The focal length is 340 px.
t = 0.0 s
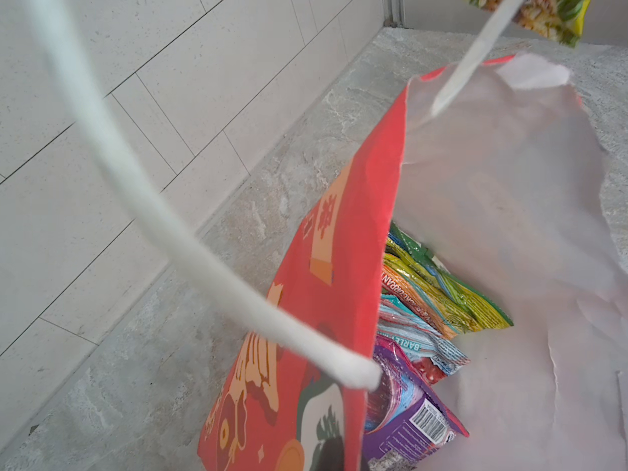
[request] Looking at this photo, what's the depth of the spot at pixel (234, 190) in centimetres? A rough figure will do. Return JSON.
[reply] {"value_cm": 57}
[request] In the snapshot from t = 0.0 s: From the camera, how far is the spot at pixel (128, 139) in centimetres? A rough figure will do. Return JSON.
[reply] {"value_cm": 46}
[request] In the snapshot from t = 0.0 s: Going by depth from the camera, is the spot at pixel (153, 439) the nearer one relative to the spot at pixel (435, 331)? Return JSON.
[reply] {"value": false}
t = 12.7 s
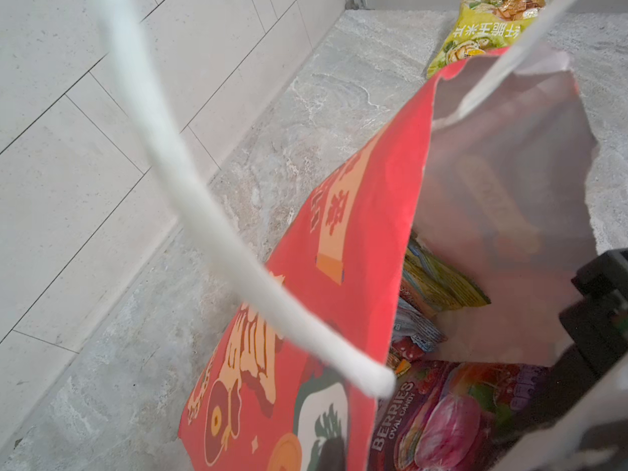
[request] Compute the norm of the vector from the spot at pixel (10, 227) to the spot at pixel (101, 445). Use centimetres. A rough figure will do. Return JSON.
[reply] {"value_cm": 25}
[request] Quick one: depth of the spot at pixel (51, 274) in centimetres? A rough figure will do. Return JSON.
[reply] {"value_cm": 44}
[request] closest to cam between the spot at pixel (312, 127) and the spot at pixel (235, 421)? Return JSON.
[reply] {"value": "spot at pixel (235, 421)"}
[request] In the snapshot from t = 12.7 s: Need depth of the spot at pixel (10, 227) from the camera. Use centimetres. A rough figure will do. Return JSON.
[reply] {"value_cm": 40}
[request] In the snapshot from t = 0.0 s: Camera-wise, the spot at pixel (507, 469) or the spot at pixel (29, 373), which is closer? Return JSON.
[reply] {"value": "spot at pixel (507, 469)"}
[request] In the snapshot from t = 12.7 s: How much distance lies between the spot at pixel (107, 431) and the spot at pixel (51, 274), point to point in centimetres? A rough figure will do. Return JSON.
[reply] {"value_cm": 20}
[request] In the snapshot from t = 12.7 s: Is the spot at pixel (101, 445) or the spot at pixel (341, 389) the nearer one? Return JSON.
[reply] {"value": "spot at pixel (341, 389)"}
